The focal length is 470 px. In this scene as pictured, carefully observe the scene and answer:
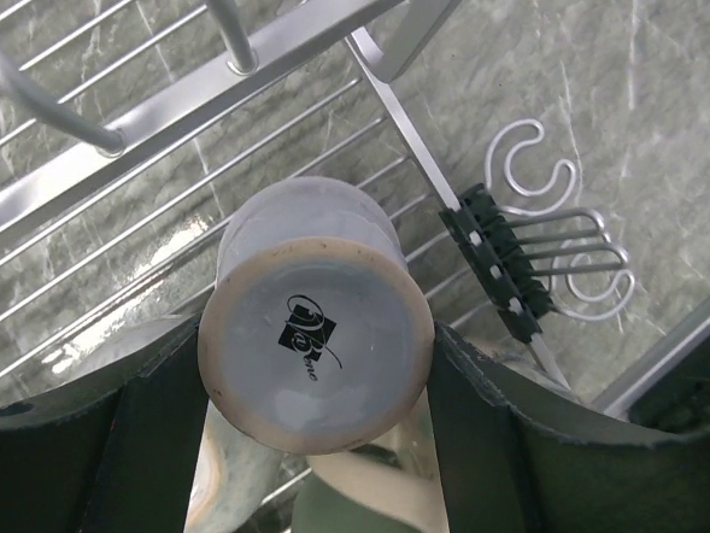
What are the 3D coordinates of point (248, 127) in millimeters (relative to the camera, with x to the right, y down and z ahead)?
(-64, -84, 284)

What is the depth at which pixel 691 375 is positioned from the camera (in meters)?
0.330

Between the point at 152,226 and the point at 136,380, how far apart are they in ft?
0.703

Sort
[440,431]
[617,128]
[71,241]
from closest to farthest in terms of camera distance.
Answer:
[440,431] < [71,241] < [617,128]

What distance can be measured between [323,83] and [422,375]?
8.36 inches

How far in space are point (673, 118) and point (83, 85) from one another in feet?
1.220

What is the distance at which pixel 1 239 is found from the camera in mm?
89

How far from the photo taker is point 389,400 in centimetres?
13.4

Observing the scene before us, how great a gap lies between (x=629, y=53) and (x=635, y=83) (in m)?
0.019

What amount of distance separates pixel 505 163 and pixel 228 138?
175 mm

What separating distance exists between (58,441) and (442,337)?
3.57 inches

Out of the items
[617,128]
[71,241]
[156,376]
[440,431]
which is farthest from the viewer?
[617,128]

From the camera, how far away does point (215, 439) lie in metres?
0.170

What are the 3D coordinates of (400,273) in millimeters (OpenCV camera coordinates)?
(12, 2, 128)

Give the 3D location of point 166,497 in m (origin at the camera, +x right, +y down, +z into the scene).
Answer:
(-0.042, 0.051, 0.102)

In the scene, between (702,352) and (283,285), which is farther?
(702,352)

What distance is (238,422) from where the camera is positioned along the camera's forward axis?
0.130 metres

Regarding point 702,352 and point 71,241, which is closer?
point 71,241

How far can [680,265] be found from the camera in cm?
32.9

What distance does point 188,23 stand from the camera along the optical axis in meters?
0.274

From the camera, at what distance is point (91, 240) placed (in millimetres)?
280

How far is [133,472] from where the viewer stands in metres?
0.086
